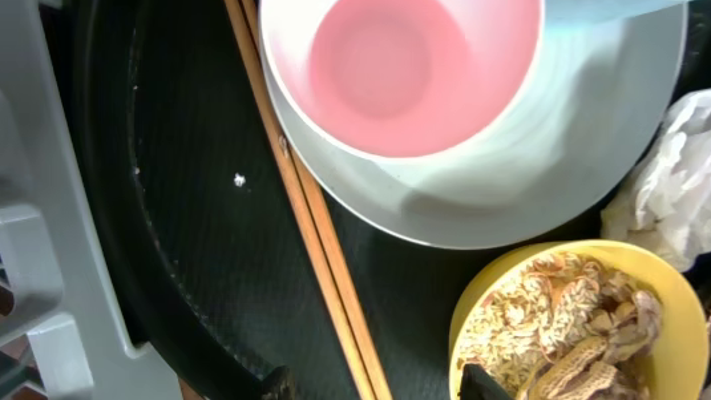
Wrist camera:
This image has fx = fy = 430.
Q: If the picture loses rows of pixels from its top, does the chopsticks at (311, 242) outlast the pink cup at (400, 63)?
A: yes
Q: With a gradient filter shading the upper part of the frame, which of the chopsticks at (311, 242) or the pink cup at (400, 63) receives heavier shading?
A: the pink cup
